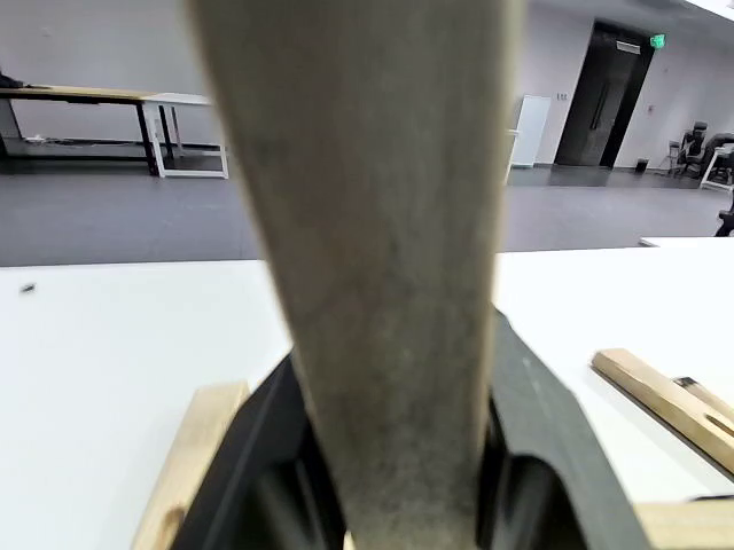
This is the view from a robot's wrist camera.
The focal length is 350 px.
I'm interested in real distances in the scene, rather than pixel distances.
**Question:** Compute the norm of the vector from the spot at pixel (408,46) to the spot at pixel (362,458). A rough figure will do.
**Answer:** about 2 inches

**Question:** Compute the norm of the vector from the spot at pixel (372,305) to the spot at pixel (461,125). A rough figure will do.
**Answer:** about 1 inch

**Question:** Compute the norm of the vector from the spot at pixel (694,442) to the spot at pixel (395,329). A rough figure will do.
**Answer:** about 14 inches

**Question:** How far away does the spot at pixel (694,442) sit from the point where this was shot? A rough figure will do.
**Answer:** about 11 inches

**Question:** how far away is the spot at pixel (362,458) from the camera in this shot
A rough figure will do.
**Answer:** about 2 inches

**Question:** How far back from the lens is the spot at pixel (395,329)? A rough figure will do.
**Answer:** about 2 inches

